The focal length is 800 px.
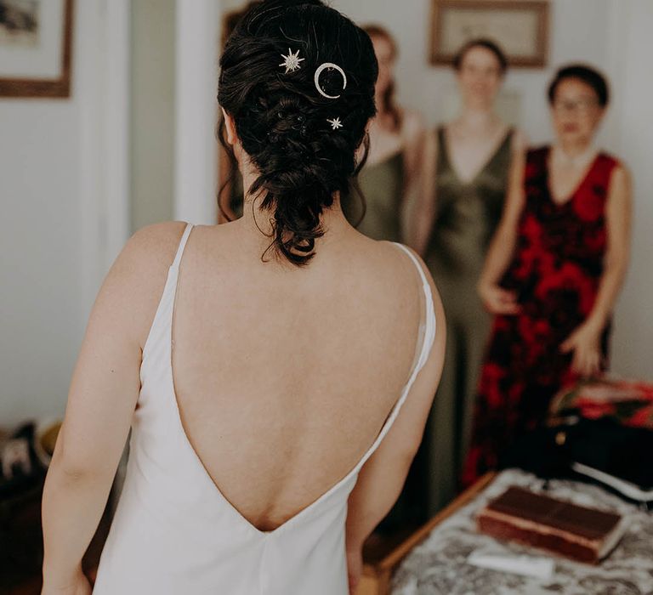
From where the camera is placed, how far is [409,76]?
342cm

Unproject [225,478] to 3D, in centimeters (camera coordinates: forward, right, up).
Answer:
(101, -13, -23)

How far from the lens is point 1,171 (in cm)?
290

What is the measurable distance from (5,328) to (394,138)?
5.35 feet

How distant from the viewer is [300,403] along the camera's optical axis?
996mm

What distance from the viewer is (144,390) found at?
0.95 meters

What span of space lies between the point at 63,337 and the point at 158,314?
251cm

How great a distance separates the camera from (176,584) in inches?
40.9

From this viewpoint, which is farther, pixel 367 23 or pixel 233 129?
pixel 367 23

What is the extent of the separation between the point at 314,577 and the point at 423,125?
7.63ft

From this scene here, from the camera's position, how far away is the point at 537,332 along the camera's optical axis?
2996mm

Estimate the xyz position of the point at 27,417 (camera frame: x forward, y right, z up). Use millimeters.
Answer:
(3090, -1159, -467)

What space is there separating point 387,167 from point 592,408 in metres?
1.17

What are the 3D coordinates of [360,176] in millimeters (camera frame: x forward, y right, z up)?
(3068, 133, 467)

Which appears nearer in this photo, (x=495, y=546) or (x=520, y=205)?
(x=495, y=546)

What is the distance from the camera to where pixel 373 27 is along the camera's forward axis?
299 centimetres

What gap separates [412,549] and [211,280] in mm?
1101

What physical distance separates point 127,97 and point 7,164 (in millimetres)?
575

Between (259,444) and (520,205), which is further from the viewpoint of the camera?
(520,205)

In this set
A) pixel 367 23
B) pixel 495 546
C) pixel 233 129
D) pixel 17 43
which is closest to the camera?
pixel 233 129

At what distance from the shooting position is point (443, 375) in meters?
3.11

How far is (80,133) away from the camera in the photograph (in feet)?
10.5

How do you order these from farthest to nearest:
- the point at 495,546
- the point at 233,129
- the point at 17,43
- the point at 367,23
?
the point at 367,23, the point at 17,43, the point at 495,546, the point at 233,129
